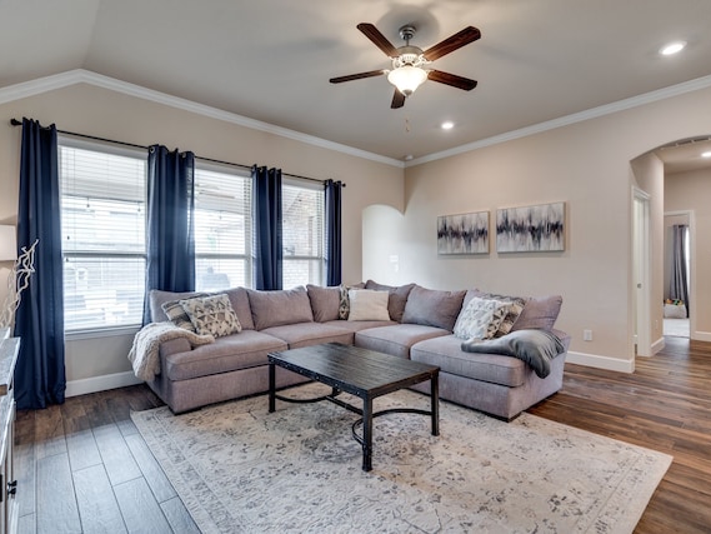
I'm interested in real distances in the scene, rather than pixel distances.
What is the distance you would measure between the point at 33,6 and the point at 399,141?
13.0 ft

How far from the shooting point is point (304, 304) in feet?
15.0

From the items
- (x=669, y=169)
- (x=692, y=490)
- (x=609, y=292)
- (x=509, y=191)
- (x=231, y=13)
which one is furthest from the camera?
(x=669, y=169)

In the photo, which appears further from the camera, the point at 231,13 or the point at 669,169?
the point at 669,169

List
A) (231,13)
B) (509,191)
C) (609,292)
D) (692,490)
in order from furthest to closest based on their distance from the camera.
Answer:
(509,191)
(609,292)
(231,13)
(692,490)

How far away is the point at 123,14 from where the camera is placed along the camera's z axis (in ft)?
8.78

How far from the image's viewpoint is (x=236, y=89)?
3.81 m

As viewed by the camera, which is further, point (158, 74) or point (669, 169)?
point (669, 169)

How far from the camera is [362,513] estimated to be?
185 centimetres

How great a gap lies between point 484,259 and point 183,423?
4091 mm

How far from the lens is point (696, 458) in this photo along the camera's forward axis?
91.1 inches

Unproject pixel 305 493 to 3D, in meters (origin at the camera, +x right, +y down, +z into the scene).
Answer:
(-0.26, 1.19, 2.01)

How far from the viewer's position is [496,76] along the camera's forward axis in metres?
3.47

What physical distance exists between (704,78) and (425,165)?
3.42 m

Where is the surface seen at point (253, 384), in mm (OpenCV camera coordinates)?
(-899, 1035, 3394)

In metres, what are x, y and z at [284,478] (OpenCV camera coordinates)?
(-0.40, 1.18, 2.15)

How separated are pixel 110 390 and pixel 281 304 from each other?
5.84 ft

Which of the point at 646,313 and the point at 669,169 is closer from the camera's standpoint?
the point at 646,313

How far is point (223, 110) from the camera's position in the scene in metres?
4.36

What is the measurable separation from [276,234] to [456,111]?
256cm

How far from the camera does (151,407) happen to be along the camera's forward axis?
323 cm

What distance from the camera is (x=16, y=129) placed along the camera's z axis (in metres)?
3.27

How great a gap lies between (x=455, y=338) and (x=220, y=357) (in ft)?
6.87
